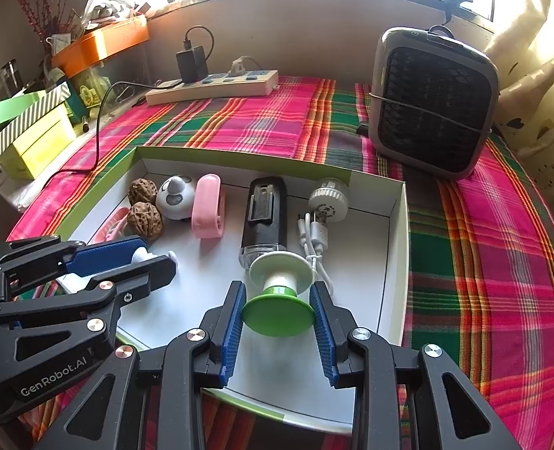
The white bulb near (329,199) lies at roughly 15 cm from the camera.
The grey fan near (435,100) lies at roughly 15 cm from the camera.
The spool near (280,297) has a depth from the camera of 10 cm.
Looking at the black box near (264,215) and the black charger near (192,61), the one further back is the black charger.
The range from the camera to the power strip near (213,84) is 35 cm.
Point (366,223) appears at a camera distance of 17 cm.
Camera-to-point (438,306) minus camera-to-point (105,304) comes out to 4 cm.
